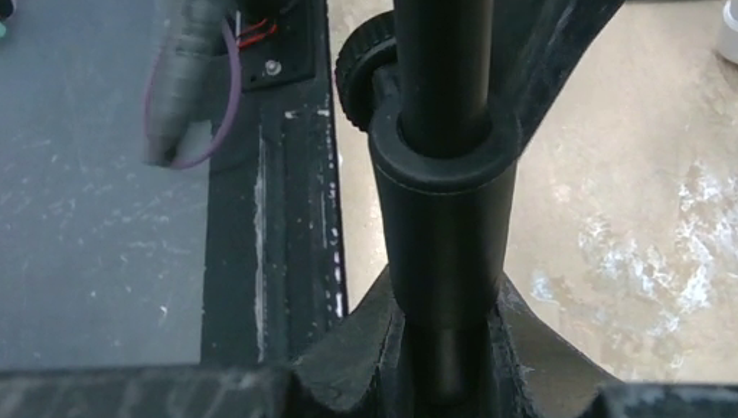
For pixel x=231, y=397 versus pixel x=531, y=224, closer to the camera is pixel x=231, y=397.
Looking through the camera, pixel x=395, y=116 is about 8 cm away.
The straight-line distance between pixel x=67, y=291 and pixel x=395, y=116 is 55 cm.
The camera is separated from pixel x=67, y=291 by 56 cm.
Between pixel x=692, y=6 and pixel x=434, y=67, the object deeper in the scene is pixel x=692, y=6.
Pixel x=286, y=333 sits 47 cm from the camera.
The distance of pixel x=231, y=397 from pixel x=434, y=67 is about 4 cm.
